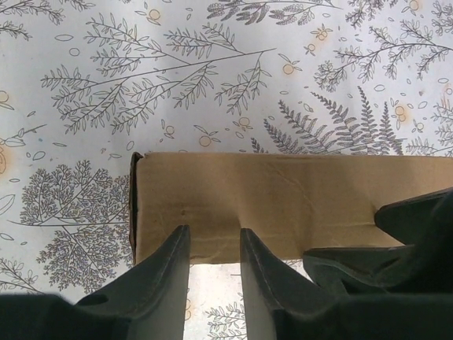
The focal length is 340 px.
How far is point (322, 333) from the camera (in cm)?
4.3
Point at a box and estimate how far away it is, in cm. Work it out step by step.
Pixel: (307, 198)
Endpoints: (296, 155), (296, 258)
Span in the image = 258 - 155 = 103 px
Physical span ~ 5.1 cm
Distance from the camera = focal length * physical span / span in the image = 340 * 5.1 / 103 = 16.8 cm
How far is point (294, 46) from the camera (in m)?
0.265
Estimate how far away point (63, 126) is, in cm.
22.7
